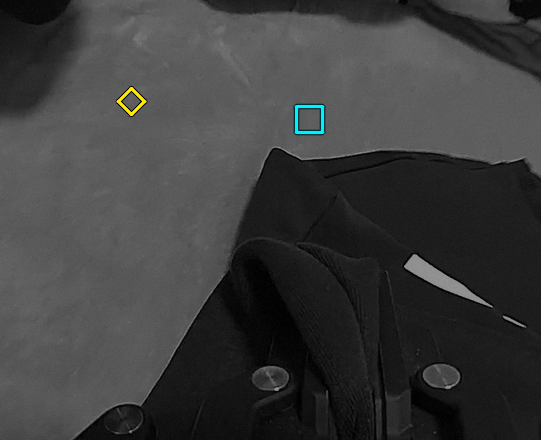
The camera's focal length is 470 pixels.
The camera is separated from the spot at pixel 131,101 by 328 mm.
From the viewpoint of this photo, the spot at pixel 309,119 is 344 mm away.
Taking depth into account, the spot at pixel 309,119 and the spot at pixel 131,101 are 134 mm apart.
